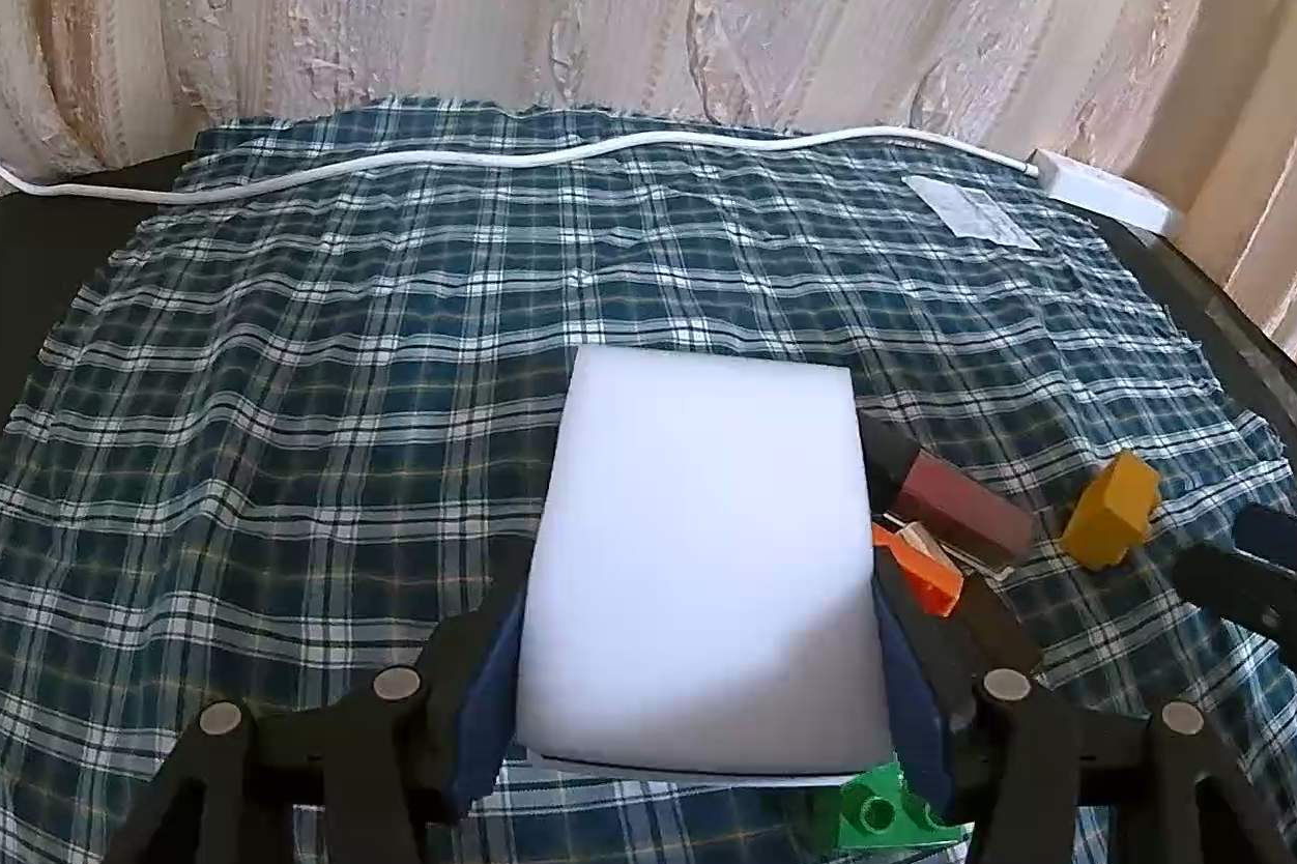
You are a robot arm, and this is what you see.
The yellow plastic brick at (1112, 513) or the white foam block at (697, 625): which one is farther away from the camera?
The yellow plastic brick.

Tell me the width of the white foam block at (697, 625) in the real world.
5.7 cm.

